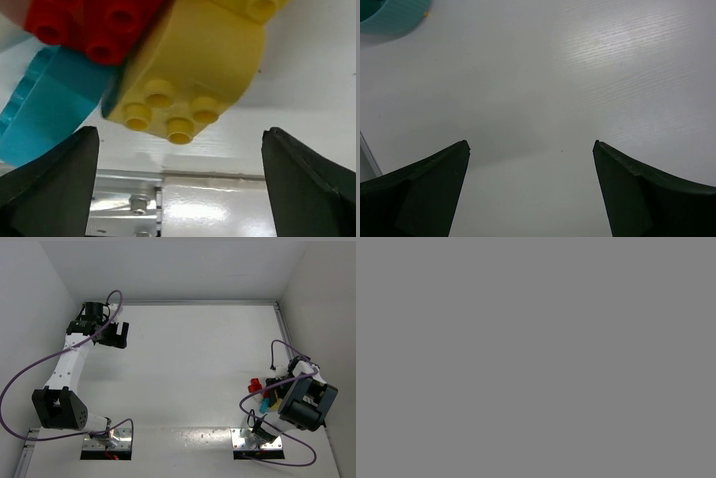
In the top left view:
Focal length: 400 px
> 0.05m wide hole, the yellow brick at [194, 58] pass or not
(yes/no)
yes
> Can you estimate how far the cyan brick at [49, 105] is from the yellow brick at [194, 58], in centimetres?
That's roughly 5.2cm.
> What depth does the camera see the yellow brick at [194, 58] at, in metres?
I'd say 0.109m.
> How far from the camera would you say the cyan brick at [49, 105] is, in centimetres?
Its depth is about 12.7cm.
